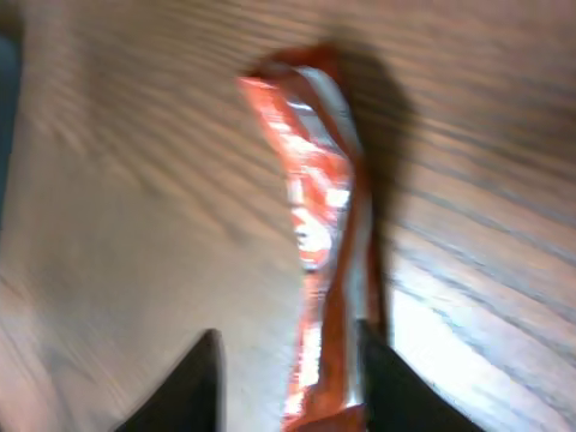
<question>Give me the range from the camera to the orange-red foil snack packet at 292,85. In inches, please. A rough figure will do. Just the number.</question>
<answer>6</answer>
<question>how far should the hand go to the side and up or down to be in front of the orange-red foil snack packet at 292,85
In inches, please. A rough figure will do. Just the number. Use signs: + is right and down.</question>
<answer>[+0, -2]</answer>
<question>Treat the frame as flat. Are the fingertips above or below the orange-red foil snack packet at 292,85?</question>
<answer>below</answer>
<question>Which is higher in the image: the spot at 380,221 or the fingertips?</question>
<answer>the spot at 380,221</answer>
